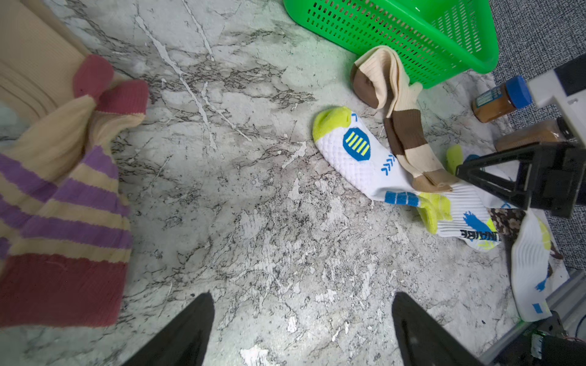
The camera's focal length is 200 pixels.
closer one (pixel 92,324, pixel 372,258) = pixel 92,324
closer one (pixel 491,181, pixel 162,51) = pixel 162,51
true distance pixel 92,324 to pixel 513,176 = 44.6 cm
pixel 384,192 distance from pixel 491,181 = 12.8 cm
